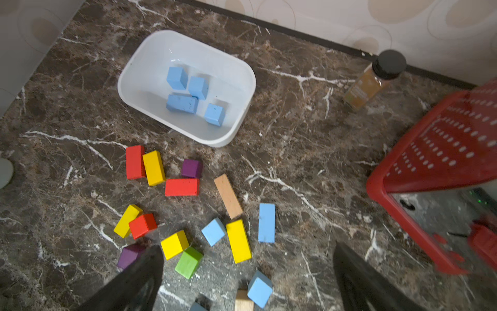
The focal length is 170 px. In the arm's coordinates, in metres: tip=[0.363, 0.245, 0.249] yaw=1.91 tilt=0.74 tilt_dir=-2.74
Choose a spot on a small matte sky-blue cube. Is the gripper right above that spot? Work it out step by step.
Small matte sky-blue cube: at (214, 231)
Spot straight below the gripper: (254, 221)
Gap right in the image ≈ -0.067 m
Gap up in the image ≈ -0.015 m
Image right, in the arm's axes = (cos(yaw), sin(yaw)) = (cos(1.91), sin(1.91)) = (-0.333, 0.943)
Image up, in the arm's axes = (-sin(yaw), cos(yaw)) = (-0.943, -0.333)
Move = gap right * image right + gap up * image up = -0.067 * (-0.333, 0.943) + (-0.015) * (-0.943, -0.333) = (0.036, -0.058) m
New position = tip + move = (0.363, 0.245) + (0.036, -0.058) = (0.399, 0.187) m
Distance to move = sqrt(0.036^2 + (-0.058)^2) = 0.068 m
Lined up (within 0.02 m)? 0.068 >= 0.02, so no
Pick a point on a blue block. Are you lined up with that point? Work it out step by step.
Blue block: at (261, 284)
Spot straight below the gripper: (254, 221)
Gap right in the image ≈ 0.011 m
Gap up in the image ≈ -0.087 m
Image right, in the arm's axes = (cos(yaw), sin(yaw)) = (cos(1.91), sin(1.91)) = (-0.333, 0.943)
Image up, in the arm's axes = (-sin(yaw), cos(yaw)) = (-0.943, -0.333)
Move = gap right * image right + gap up * image up = 0.011 * (-0.333, 0.943) + (-0.087) * (-0.943, -0.333) = (0.078, 0.039) m
New position = tip + move = (0.363, 0.245) + (0.078, 0.039) = (0.441, 0.284) m
Distance to move = sqrt(0.078^2 + 0.039^2) = 0.087 m
Lined up (within 0.02 m)? 0.087 >= 0.02, so no
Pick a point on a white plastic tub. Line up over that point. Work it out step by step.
White plastic tub: at (168, 49)
Spot straight below the gripper: (254, 221)
Gap right in the image ≈ -0.193 m
Gap up in the image ≈ 0.337 m
Image right, in the arm's axes = (cos(yaw), sin(yaw)) = (cos(1.91), sin(1.91)) = (-0.333, 0.943)
Image up, in the arm's axes = (-sin(yaw), cos(yaw)) = (-0.943, -0.333)
Move = gap right * image right + gap up * image up = -0.193 * (-0.333, 0.943) + 0.337 * (-0.943, -0.333) = (-0.254, -0.294) m
New position = tip + move = (0.363, 0.245) + (-0.254, -0.294) = (0.109, -0.049) m
Distance to move = sqrt((-0.254)^2 + (-0.294)^2) = 0.389 m
Already lined up (within 0.02 m)? 0.389 >= 0.02, so no
